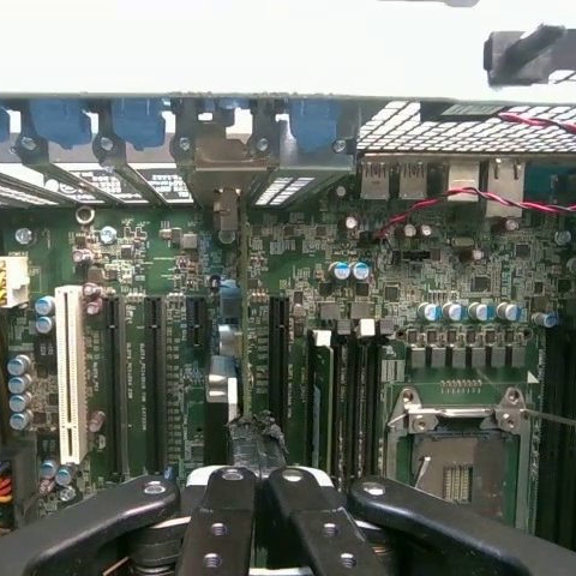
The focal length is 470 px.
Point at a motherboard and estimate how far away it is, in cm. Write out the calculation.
Pixel: (382, 342)
Endpoints: (10, 335), (545, 354)
Apparent size = sqrt((545 - 10)^2 + (354 - 335)^2) = 535 px
Actual size: about 27.4 cm
Depth = focal length * actual size / apparent size = 470 * 27.4 / 535 = 24.1 cm
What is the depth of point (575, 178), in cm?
23.1
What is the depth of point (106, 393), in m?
0.238
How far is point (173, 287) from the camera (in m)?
0.236
